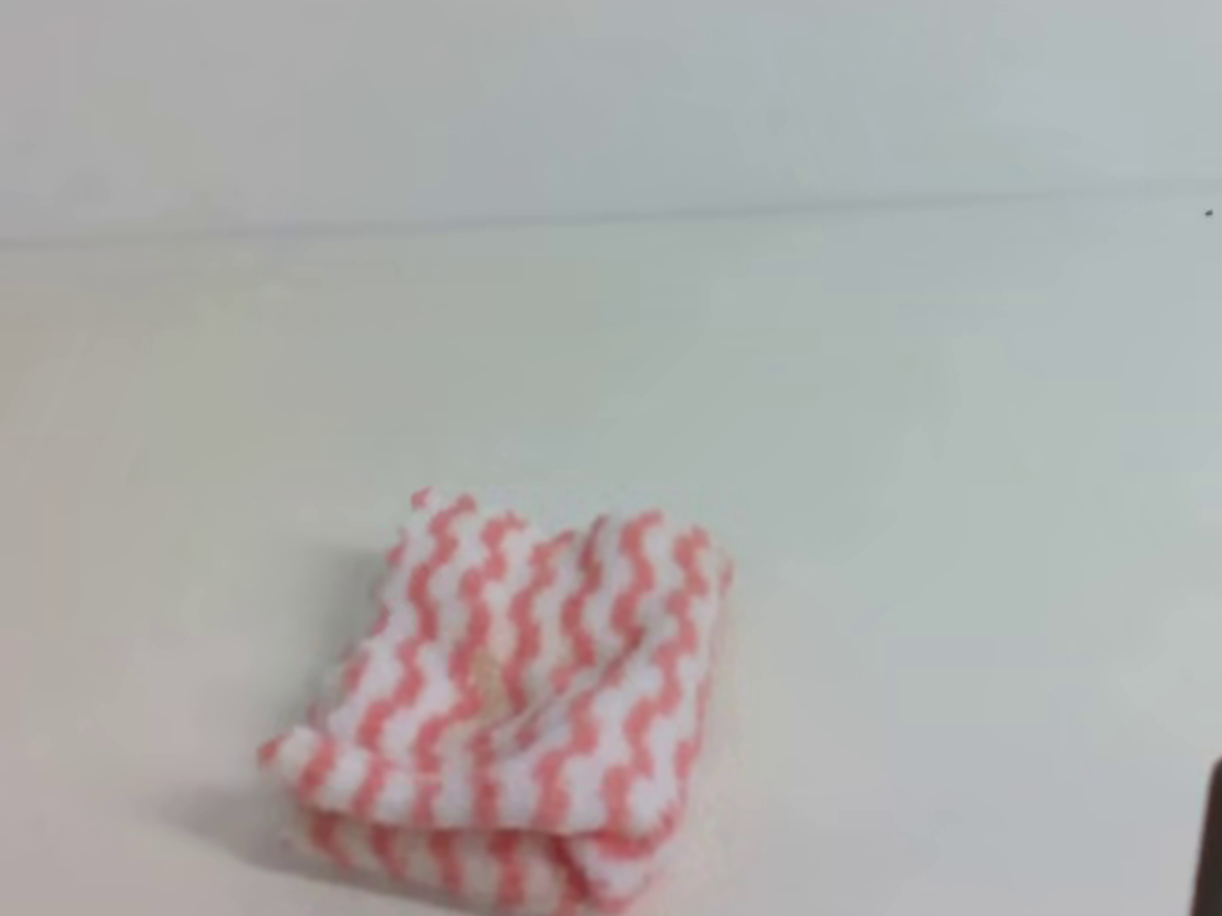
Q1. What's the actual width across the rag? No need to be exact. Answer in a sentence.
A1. Edge to edge, the rag spans 9 centimetres.

